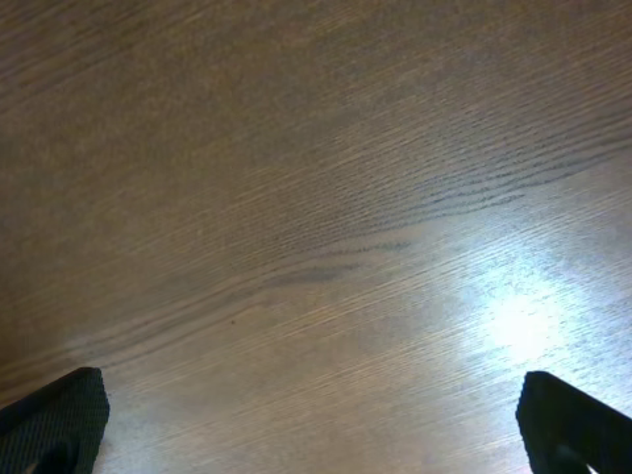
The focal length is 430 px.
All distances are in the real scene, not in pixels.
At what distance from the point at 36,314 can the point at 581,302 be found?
366mm

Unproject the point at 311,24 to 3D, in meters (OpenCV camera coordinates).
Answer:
(-0.003, -0.115, 0.229)

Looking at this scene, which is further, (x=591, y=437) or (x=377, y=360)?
(x=377, y=360)

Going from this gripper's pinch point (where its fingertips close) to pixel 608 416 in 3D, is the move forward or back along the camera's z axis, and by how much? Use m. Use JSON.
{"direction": "back", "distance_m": 0.024}

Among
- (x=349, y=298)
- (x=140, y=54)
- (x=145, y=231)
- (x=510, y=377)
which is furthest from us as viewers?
(x=510, y=377)

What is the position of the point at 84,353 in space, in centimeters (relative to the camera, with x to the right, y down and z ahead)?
(-15.7, 7.9, 28.8)

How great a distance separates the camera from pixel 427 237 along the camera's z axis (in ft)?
0.892

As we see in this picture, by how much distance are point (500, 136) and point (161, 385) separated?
0.908ft

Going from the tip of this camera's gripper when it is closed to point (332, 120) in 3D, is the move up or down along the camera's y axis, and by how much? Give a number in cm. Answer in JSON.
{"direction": "up", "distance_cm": 10.2}

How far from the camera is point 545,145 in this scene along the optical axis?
256mm

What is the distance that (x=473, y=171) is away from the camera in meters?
0.259

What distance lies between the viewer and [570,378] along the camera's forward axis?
12.32 inches

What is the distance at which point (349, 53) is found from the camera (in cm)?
23.5

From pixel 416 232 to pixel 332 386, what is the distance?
12.6cm

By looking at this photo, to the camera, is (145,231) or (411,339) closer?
(145,231)

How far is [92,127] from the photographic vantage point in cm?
24.1

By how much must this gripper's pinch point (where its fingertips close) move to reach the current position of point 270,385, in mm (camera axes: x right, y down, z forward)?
(-31, 71, 208)

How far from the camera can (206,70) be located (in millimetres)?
234

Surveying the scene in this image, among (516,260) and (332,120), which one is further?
(516,260)

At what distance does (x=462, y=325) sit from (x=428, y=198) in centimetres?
9.6

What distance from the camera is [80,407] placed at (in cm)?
8.5

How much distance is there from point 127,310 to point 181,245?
6.0 cm

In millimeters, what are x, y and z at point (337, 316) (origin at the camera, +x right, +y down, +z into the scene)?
(15, 53, 287)

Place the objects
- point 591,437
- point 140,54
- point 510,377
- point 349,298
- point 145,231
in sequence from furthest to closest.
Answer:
point 510,377 > point 349,298 > point 145,231 > point 140,54 > point 591,437

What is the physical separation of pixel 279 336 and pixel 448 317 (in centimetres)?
11.5

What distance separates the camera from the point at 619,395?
1.049 feet

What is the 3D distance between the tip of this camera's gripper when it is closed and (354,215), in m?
0.178
